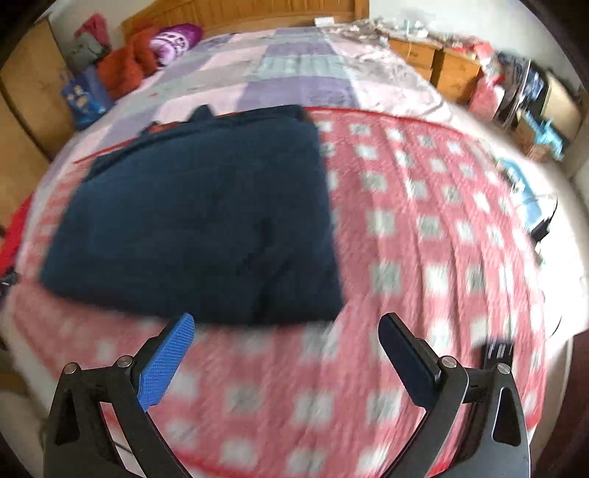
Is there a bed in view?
yes

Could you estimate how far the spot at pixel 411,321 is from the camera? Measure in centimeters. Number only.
23.8

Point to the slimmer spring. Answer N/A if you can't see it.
N/A

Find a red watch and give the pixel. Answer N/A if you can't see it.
N/A

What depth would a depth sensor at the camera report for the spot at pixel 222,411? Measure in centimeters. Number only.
20.9

